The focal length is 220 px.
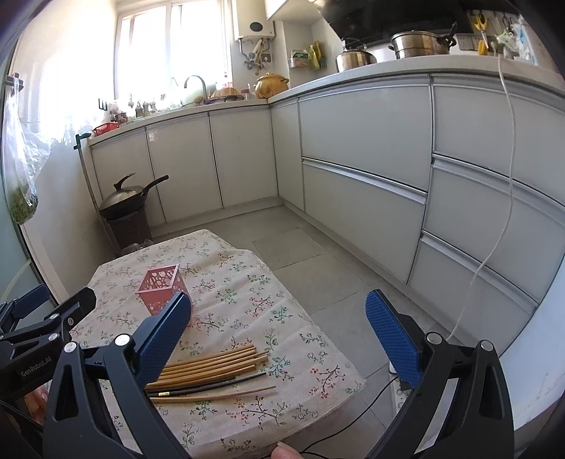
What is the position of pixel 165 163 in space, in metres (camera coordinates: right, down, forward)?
(-0.700, -0.428, 1.159)

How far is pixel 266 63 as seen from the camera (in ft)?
5.022

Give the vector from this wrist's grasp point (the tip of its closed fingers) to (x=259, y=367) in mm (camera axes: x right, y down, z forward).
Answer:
(-32, 171, 161)

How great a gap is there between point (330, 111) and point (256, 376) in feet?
2.898

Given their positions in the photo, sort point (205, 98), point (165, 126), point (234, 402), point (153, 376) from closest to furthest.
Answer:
point (153, 376), point (234, 402), point (165, 126), point (205, 98)

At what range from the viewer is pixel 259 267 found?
0.530 m

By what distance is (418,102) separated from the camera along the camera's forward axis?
15.86 inches

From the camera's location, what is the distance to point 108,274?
0.518 metres

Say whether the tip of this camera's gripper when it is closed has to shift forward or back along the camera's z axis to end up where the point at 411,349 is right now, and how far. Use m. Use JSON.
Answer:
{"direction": "back", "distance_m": 0.066}

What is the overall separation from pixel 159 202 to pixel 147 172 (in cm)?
21.6

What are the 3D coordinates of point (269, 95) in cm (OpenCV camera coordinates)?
(-5.7, -87.2, 117.9)

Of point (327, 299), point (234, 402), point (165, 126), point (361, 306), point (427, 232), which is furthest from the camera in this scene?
point (165, 126)

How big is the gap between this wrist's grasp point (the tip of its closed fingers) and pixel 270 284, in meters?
0.347

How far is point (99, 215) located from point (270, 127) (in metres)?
1.159

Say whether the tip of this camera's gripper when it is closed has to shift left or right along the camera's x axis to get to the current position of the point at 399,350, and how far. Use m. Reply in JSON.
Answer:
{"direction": "right", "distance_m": 0.049}

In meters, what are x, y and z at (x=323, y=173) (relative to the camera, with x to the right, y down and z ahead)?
(0.202, -0.275, 0.956)

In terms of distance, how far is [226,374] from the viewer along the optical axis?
0.275 metres

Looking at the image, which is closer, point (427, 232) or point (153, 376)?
point (153, 376)

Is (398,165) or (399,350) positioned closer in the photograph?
(399,350)

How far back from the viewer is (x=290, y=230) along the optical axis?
4.137ft

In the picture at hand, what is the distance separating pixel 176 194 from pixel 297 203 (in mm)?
774

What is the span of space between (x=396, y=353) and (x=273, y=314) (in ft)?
1.103

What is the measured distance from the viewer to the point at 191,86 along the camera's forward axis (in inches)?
50.80

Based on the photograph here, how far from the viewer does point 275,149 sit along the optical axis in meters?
1.375

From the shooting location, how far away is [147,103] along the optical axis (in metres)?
1.359

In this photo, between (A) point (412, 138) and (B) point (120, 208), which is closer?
(A) point (412, 138)

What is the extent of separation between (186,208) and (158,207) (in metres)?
0.199
